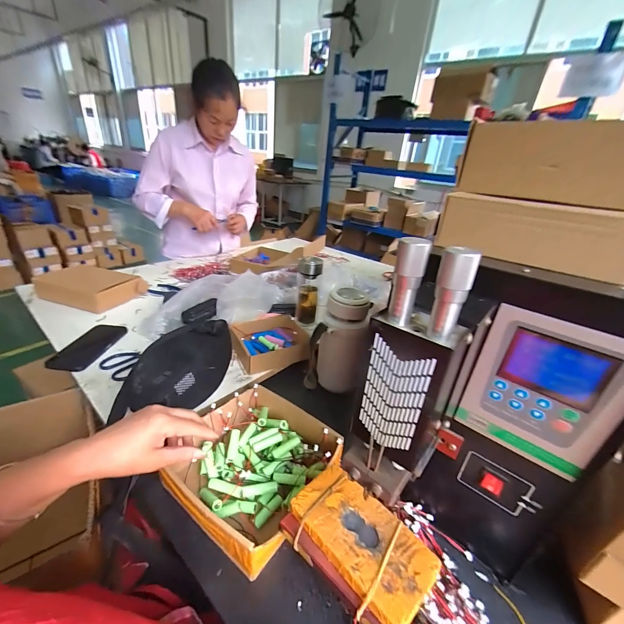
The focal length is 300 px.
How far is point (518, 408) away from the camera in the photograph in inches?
11.71

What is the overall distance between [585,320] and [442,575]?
33.2 centimetres

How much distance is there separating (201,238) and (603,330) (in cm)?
139.7

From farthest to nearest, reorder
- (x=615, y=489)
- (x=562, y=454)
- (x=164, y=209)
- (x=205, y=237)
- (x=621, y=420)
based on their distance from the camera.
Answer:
(x=205, y=237) > (x=164, y=209) > (x=615, y=489) > (x=562, y=454) > (x=621, y=420)

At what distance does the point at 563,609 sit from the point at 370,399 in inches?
15.01

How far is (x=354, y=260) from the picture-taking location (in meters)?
1.487

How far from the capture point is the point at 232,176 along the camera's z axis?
1.368m

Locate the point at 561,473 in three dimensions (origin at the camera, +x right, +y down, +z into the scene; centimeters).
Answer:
(24.1, 15.7, 29.0)

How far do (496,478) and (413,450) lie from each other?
0.537 ft

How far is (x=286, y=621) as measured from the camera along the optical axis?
12.64 inches

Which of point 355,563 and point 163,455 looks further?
point 163,455

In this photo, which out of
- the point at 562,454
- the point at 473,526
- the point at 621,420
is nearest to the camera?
the point at 621,420

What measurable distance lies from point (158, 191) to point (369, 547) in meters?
1.372

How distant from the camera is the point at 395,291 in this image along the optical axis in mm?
228

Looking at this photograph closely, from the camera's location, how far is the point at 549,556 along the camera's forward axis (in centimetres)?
39.1

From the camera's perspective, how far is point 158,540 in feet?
1.335

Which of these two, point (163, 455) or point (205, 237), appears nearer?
point (163, 455)

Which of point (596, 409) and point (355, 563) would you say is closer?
point (596, 409)

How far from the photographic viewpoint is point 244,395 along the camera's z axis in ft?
1.791

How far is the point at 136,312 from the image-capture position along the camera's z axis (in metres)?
0.844

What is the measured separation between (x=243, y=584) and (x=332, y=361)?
385 mm

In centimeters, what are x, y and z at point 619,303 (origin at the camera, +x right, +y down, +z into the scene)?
(22.6, -0.6, 22.3)

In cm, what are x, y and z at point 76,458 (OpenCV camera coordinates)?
(-23.5, 14.6, 29.1)
